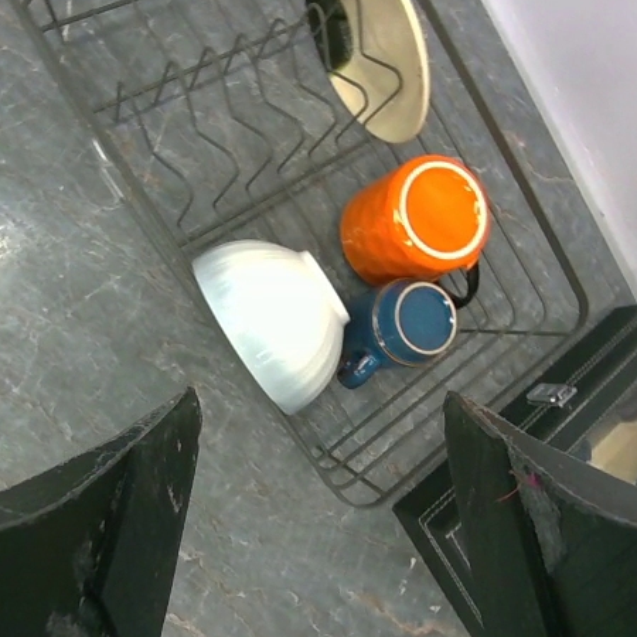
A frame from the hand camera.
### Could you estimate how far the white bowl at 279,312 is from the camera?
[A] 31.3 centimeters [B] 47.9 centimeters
[A] 31.3 centimeters

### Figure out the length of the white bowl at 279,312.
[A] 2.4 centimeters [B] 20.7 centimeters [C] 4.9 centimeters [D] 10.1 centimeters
[D] 10.1 centimeters

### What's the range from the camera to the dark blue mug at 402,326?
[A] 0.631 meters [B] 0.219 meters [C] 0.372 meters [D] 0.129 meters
[C] 0.372 meters

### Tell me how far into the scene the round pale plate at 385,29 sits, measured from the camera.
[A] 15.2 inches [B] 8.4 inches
[A] 15.2 inches

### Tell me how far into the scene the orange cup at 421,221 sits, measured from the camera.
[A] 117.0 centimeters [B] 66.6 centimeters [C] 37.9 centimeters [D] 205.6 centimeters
[C] 37.9 centimeters

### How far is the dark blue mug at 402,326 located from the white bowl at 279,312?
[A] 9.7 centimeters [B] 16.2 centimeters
[A] 9.7 centimeters

